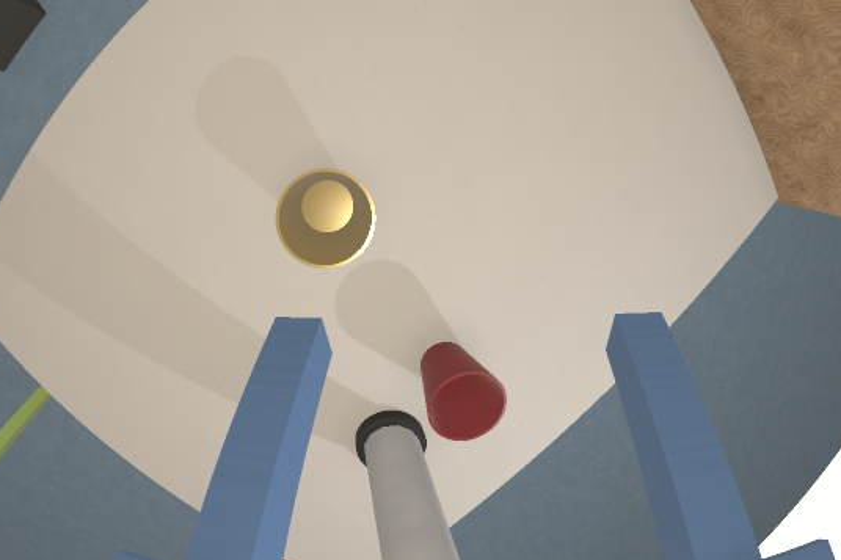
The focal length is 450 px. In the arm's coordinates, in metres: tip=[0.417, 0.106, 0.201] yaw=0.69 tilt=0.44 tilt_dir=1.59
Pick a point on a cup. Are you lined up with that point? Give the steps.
Cup: pixel (325, 218)
Going straight down, the gripper lands at: (370, 198)
Gap right in the image ≈ -0.042 m
Gap up in the image ≈ -0.027 m
Image right, in the arm's axes = (cos(yaw), sin(yaw)) = (cos(0.69), sin(0.69)) = (0.771, 0.637)
Image up, in the arm's axes = (-sin(yaw), cos(yaw)) = (-0.637, 0.771)
Move = gap right × image right + gap up × image up = -0.042 × (0.771, 0.637) + (-0.027) × (-0.637, 0.771) = (-0.015, -0.048) m
Goal = tip + move = (0.417, 0.106) + (-0.015, -0.048) = (0.402, 0.058) m
Length of the move = √((-0.015)² + (-0.048)²) = 0.050 m
Lined up (within 0.02 m)? 0.050 ≥ 0.02, so no
